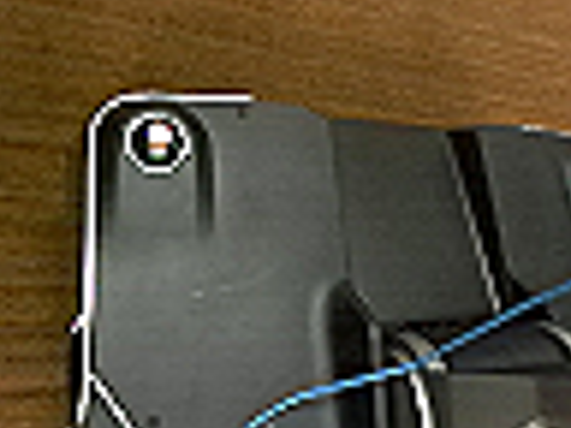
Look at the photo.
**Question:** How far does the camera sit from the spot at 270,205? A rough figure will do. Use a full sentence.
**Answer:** Relative to the camera, the spot at 270,205 sits at a depth of 20 inches.

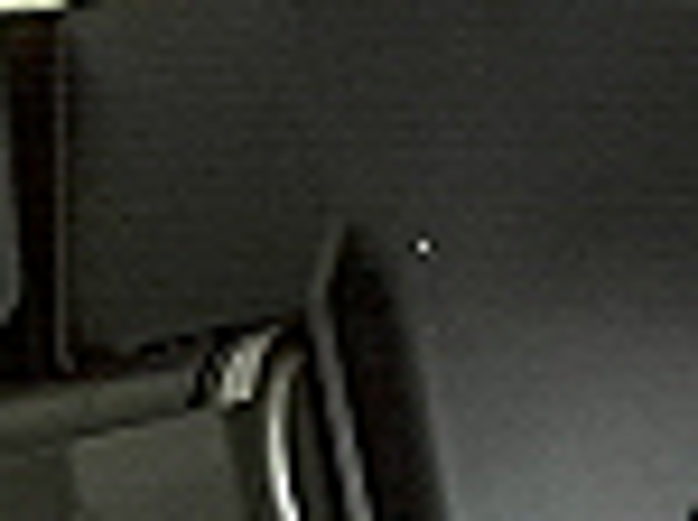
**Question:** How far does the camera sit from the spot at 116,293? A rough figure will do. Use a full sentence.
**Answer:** Relative to the camera, the spot at 116,293 sits at a depth of 21 inches.

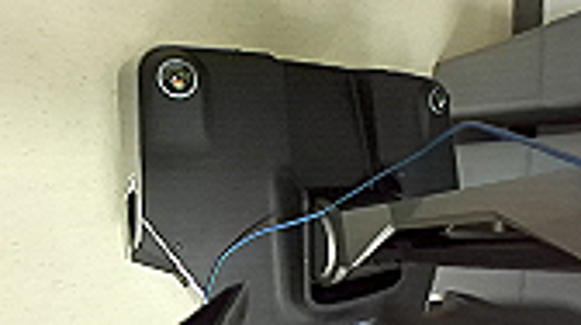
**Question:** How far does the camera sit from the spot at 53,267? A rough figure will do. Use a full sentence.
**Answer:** Relative to the camera, the spot at 53,267 sits at a depth of 24 inches.

